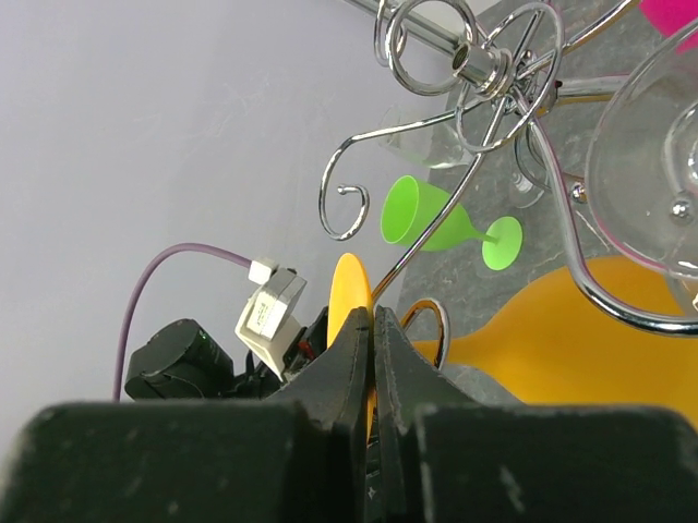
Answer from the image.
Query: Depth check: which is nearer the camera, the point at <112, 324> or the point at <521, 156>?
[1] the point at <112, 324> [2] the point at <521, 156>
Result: 2
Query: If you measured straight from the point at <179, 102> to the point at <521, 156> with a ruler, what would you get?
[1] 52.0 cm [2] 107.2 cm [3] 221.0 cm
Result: 1
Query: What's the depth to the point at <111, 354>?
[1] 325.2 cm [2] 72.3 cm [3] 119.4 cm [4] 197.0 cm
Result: 2
